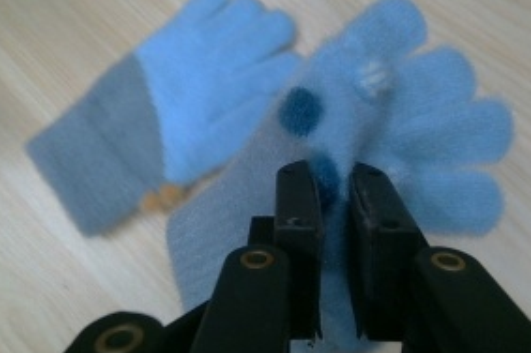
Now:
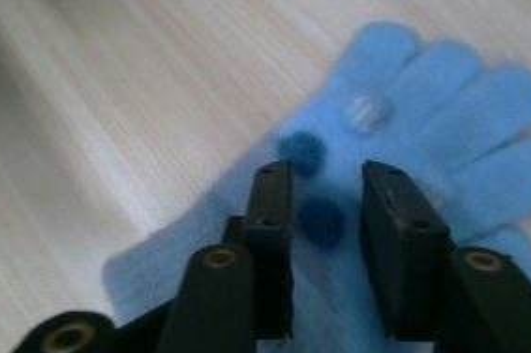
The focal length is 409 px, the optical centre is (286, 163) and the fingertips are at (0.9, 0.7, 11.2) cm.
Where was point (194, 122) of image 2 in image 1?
[76, 49]
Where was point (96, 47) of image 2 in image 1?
[1, 1]
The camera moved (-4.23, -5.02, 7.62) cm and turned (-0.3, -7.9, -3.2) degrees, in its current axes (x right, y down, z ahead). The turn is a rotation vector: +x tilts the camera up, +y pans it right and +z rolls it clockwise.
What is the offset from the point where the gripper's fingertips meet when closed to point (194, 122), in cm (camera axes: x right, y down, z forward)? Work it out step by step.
Match in image 1: (76, 49)
Lens distortion: small
Corrected for the turn = (76, 49) rotated by (0.3, 7.9, 3.2) degrees = (149, 44)
Parallax in y = 44 - 122 = -78 px
Pixels from centre = 44 - 163 = -119 px
Depth = (focal length * move down - pixels from centre * move ahead) / parallax = (409 * (-5.02) - (-119) * 7.62) / (-78) = (-2053.18 - (-906.78)) / (-78) = -1146.4 / (-78) = 14.7 cm
Right of the camera = (x - centre x) * depth / focal length = (194 - 286) * 14.7 / 409 = -3.3 cm
Down from the camera = (y - centre y) * depth / focal length = (122 - 163) * 14.7 / 409 = -1.5 cm
Offset = (right, down, depth) - fingertips = (-3.3, -1.5, 14.7) - (0.9, 0.7, 11.2) = (-4.2, -2.2, 3.5) cm
If I closed now, would that point be between the fingertips? no
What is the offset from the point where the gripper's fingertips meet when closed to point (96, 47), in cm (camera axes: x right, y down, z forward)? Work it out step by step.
Match in image 1: (1, 1)
Lens distortion: small
Corrected for the turn = (1, 1) rotated by (0.3, 7.9, 3.2) degrees = (86, -2)
Parallax in y = -2 - 47 = -49 px
Pixels from centre = -2 - 163 = -165 px
Depth = (focal length * move down - pixels from centre * move ahead) / parallax = (409 * (-5.02) - (-165) * 7.62) / (-49) = (-2053.18 - (-1257.3)) / (-49) = -795.88 / (-49) = 16.2 cm
Right of the camera = (x - centre x) * depth / focal length = (96 - 286) * 16.2 / 409 = -7.5 cm
Down from the camera = (y - centre y) * depth / focal length = (47 - 163) * 16.2 / 409 = -4.6 cm
Offset = (right, down, depth) - fingertips = (-7.5, -4.6, 16.2) - (0.9, 0.7, 11.2) = (-8.4, -5.3, 5.0) cm
If I closed now, would that point be between the fingertips? no
